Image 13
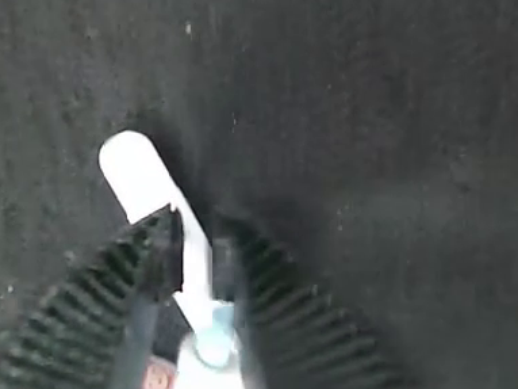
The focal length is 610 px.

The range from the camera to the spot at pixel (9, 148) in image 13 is 12.8 centimeters.
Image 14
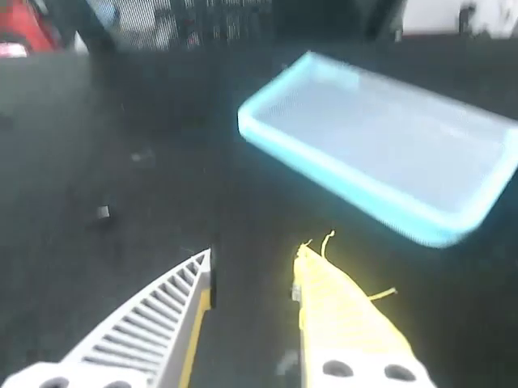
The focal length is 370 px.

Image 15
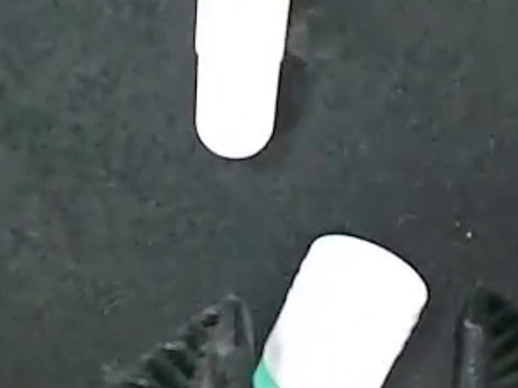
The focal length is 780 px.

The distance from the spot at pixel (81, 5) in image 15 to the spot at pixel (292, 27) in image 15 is 3.0 centimeters.
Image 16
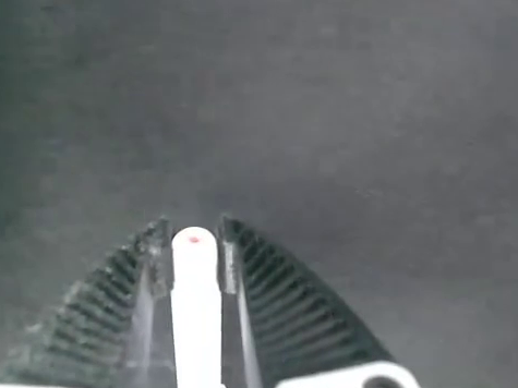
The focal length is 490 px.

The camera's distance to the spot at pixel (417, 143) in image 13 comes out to 12.7 centimeters.
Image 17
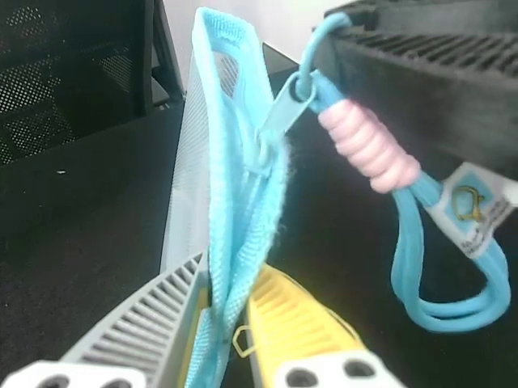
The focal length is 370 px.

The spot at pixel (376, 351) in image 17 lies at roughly 26.0 centimeters from the camera.
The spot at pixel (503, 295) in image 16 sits 16.7 centimeters from the camera.
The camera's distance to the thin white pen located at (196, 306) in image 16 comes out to 12.8 centimeters.
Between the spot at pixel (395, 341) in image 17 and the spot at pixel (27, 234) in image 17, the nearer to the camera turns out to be the spot at pixel (395, 341) in image 17.
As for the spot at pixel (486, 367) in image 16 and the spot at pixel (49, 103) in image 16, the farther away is the spot at pixel (486, 367) in image 16.
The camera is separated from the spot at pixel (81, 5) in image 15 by 11.6 centimeters.
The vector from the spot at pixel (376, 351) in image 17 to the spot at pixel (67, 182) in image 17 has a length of 37.8 centimeters.
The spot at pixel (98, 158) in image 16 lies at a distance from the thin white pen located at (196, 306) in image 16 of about 5.0 centimeters.
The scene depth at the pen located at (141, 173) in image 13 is 12.2 centimeters.
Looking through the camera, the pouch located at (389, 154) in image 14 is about 31.8 centimeters away.
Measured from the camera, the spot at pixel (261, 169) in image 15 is 12.5 centimeters away.
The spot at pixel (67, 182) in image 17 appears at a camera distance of 44.2 centimeters.
